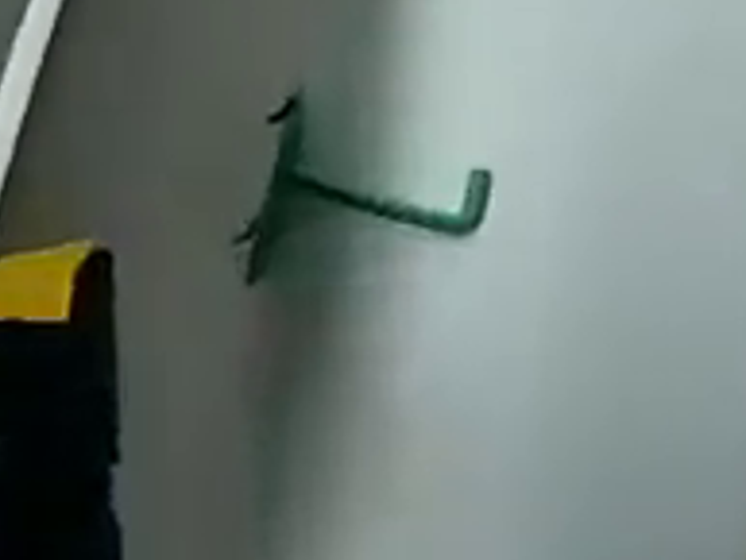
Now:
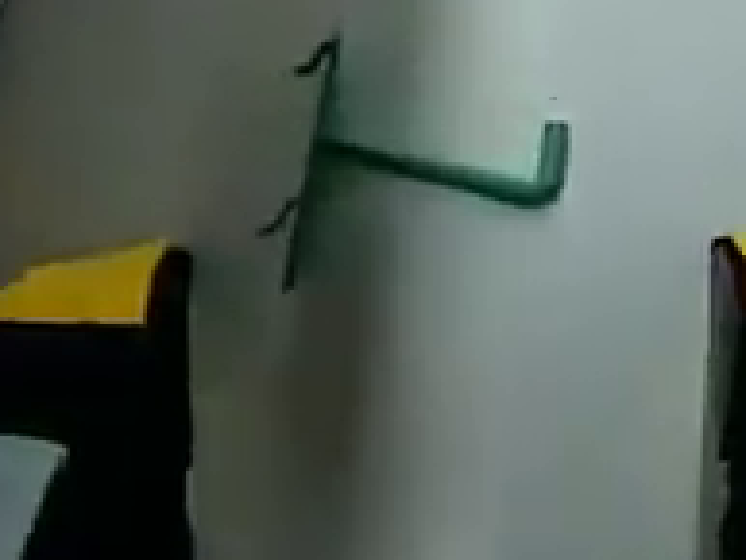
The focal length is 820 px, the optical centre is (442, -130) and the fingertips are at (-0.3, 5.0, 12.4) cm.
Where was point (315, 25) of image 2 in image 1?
[286, 82]
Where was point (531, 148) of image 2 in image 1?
[459, 189]
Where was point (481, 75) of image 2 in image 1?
[425, 125]
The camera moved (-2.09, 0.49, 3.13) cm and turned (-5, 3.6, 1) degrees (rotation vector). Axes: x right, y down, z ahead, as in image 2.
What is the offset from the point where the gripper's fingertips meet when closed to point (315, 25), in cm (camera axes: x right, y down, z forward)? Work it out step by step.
Match in image 1: (286, 82)
Lens distortion: small
Corrected for the turn = (286, 82) rotated by (5, -3.6, -1) degrees = (238, 13)
Shift in x = 238 - 315 = -77 px
Pixels from centre = 238 - 442 = -204 px
Depth = (focal length × move right - pixels from centre × move ahead) / shift = (820 × (-2.09) - (-204) × 3.13) / (-77) = (-1713.8 - (-638.52)) / (-77) = -1075.28 / (-77) = 14.0 cm
Right of the camera = (x - centre x) × depth / focal length = (315 - 442) × 14.0 / 820 = -2.2 cm
Down from the camera = (y - centre y) × depth / focal length = (25 - (-130)) × 14.0 / 820 = 2.6 cm
From the fingertips = (right, down, depth) - fingertips = (-2.2, 2.6, 14.0) - (-0.3, 5.0, 12.4) = (-1.9, -2.4, 1.6) cm
Between the fingers? no
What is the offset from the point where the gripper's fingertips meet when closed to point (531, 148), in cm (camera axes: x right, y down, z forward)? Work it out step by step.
Match in image 1: (459, 189)
Lens distortion: large, but it has little effect on this depth
Corrected for the turn = (459, 189) rotated by (5, -3.6, -1) degrees = (412, 109)
Shift in x = 412 - 531 = -119 px
Pixels from centre = 412 - 442 = -30 px
Depth = (focal length × move right - pixels from centre × move ahead) / shift = (820 × (-2.09) - (-30) × 3.13) / (-119) = (-1713.8 - (-93.9)) / (-119) = -1619.9 / (-119) = 13.6 cm
Right of the camera ≈ 1.5 cm
Down from the camera ≈ 4.8 cm
From the fingertips = (right, down, depth) - fingertips = (1.5, 4.8, 13.6) - (-0.3, 5.0, 12.4) = (1.8, -0.2, 1.2) cm
Between the fingers? maybe
